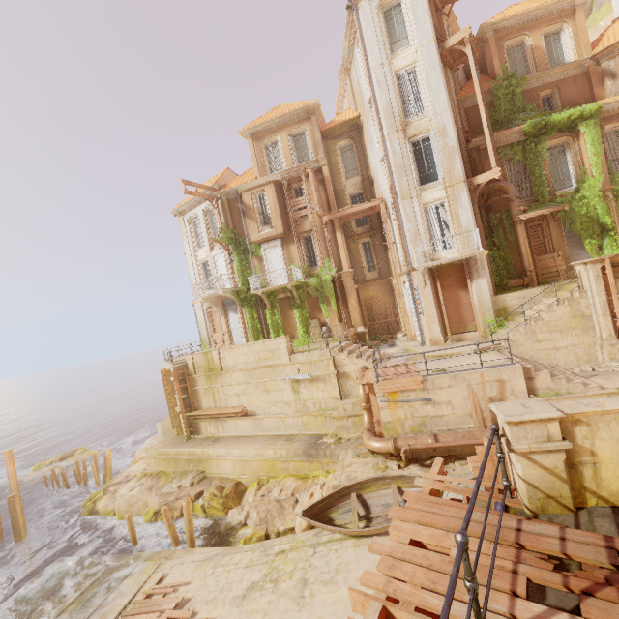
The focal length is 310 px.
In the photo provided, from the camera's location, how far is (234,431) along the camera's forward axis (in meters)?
19.9

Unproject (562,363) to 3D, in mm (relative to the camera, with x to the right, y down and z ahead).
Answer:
(11160, 2369, 13656)

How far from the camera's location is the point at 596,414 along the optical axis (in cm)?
357

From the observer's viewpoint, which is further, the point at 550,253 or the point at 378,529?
the point at 550,253

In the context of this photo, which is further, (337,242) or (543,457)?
(337,242)

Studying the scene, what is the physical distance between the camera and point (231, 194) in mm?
24469

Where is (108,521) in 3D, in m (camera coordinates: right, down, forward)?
(-12.10, 12.80, 18.66)

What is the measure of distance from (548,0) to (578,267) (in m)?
18.4

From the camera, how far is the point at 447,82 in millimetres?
18562

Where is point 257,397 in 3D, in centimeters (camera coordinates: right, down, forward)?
(-320, 541, 1914)

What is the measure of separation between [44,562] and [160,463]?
7115 millimetres

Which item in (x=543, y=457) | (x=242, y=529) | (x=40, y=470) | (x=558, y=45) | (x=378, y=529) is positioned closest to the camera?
(x=543, y=457)

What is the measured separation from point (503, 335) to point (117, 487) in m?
24.8

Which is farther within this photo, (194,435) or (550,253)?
(194,435)

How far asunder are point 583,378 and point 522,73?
66.5 feet

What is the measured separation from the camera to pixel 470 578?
2.34 metres

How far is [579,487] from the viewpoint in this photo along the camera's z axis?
12.0 feet

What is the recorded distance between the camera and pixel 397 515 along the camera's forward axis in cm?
398

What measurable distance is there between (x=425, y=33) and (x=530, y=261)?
1362cm

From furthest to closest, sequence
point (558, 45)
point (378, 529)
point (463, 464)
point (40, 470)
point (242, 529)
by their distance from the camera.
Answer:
point (40, 470)
point (558, 45)
point (242, 529)
point (463, 464)
point (378, 529)

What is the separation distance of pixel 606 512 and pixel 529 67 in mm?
26746

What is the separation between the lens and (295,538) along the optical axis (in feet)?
38.9

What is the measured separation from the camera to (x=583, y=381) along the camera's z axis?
11.6 meters
